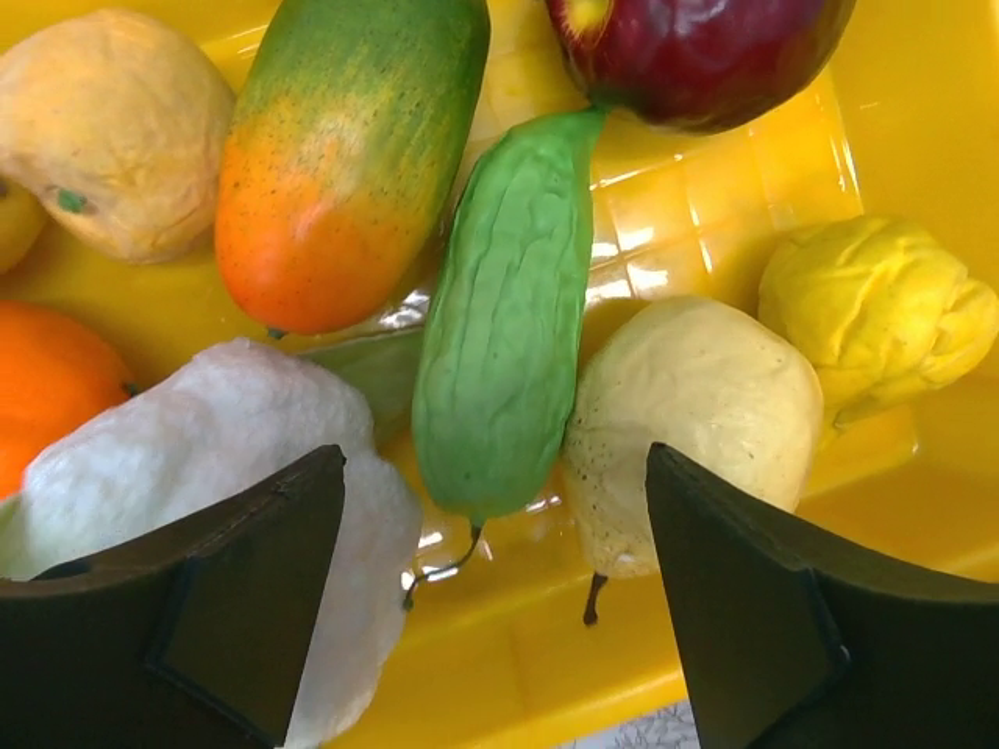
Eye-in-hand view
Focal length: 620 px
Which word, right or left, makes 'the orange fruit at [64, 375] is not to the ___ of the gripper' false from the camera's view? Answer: Left.
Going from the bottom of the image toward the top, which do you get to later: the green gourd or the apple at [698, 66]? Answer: The apple.
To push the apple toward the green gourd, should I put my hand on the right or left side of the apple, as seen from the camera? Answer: Right.
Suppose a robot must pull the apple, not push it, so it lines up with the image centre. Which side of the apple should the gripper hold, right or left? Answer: Left.
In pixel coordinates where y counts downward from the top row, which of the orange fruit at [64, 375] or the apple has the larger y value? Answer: The orange fruit.
